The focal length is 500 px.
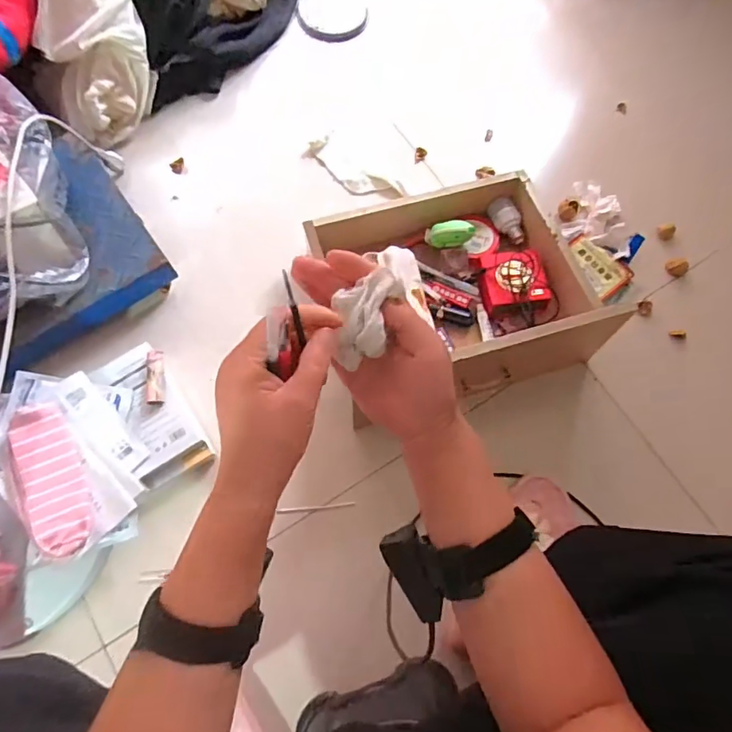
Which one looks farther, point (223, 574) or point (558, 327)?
point (558, 327)

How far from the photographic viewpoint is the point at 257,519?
1.001 feet

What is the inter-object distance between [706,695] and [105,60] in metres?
1.081

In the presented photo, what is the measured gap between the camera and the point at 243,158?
896 mm

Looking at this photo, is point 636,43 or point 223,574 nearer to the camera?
point 223,574

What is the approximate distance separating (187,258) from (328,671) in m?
0.645

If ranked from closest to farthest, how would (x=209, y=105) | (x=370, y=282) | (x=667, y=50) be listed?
(x=370, y=282) → (x=209, y=105) → (x=667, y=50)

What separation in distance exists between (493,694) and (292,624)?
0.387 metres

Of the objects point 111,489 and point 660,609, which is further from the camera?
point 111,489

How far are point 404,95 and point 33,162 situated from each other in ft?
2.054

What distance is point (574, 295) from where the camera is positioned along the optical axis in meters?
0.742

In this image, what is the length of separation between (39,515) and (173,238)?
464mm

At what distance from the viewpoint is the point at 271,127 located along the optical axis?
3.003ft

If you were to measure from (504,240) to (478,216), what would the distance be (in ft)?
0.196

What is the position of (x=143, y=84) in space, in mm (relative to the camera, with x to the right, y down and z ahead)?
(-374, -473, 848)

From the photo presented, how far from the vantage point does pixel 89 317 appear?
733 mm

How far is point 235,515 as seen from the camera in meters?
0.297

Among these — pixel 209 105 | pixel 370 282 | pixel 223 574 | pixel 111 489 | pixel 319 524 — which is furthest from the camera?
pixel 209 105

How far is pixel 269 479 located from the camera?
1.002ft

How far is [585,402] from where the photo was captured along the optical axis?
791mm

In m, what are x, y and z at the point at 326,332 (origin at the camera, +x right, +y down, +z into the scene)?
(-0.025, -0.021, 0.325)

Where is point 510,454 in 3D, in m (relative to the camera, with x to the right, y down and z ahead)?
(0.228, 0.140, 0.796)

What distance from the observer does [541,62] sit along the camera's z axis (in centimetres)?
114.7
